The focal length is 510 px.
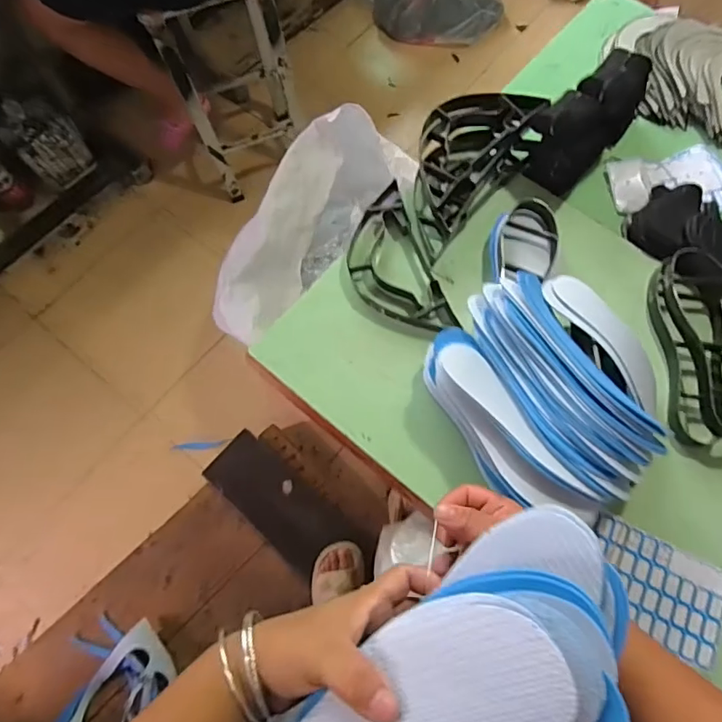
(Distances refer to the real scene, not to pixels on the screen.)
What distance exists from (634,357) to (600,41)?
649 mm

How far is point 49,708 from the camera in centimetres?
118.4

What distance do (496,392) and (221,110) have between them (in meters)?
1.727

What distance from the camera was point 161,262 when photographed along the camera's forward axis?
67.71 inches

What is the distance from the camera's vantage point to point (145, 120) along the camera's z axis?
5.618 ft

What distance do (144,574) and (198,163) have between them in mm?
1290

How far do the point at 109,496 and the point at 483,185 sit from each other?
1249 millimetres

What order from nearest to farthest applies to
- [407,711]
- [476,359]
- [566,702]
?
[566,702] → [407,711] → [476,359]

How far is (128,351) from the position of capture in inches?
63.43

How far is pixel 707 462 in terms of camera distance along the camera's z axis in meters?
0.666

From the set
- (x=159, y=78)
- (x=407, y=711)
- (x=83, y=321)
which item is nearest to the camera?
(x=407, y=711)

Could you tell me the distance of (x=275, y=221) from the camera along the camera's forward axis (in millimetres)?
1113

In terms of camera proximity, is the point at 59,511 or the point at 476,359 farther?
the point at 59,511

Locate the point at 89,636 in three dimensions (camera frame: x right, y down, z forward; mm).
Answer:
(-581, 593, 1211)

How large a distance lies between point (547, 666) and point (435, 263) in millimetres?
616

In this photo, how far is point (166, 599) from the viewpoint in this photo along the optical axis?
1254mm

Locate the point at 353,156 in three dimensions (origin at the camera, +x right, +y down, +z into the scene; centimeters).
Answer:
(-1.5, -46.3, 113.0)

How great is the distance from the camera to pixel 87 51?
4.205 ft

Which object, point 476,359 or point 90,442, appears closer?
point 476,359

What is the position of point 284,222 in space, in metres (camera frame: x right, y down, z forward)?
(-0.164, -0.310, 1.130)

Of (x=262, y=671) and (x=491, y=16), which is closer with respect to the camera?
(x=262, y=671)

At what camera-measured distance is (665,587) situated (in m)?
0.625

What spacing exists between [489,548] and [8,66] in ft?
6.494
